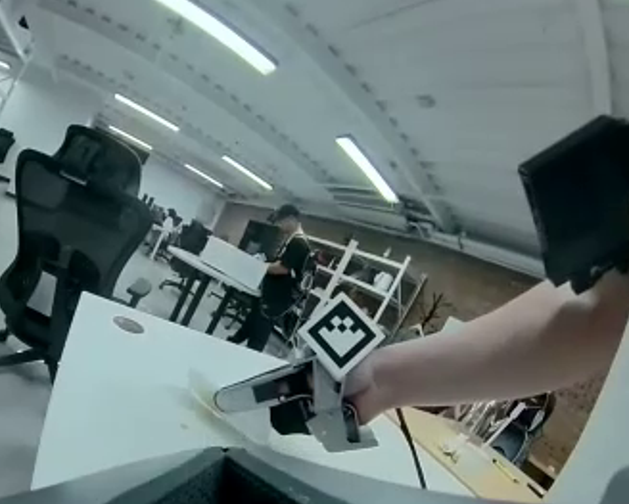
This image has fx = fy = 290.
Prompt: Depth estimate for point (250, 437), please. Use inches.
Response: 12.2 in.

Prompt: In this picture, how far from the camera is point (213, 207)? Use inches.
Response: 226.9 in.

Prompt: How far is point (18, 209) to point (25, 330)? Use inches.
Response: 17.4 in.

Prompt: camera-to-point (198, 129) minus camera-to-point (18, 209)? Use inches.
Response: 173.9 in.

Prompt: Checking: how far is point (31, 443) from my camera right now? Use inches.
Response: 21.9 in.

Prompt: camera distance: point (108, 435) less than point (25, 330)?
Response: Yes.

Prompt: How far is it from point (31, 443) over to point (250, 437)? Use inches.
Response: 41.0 in.

Prompt: What distance separates point (213, 207) from point (198, 129)? Use inches.
Response: 62.3 in.

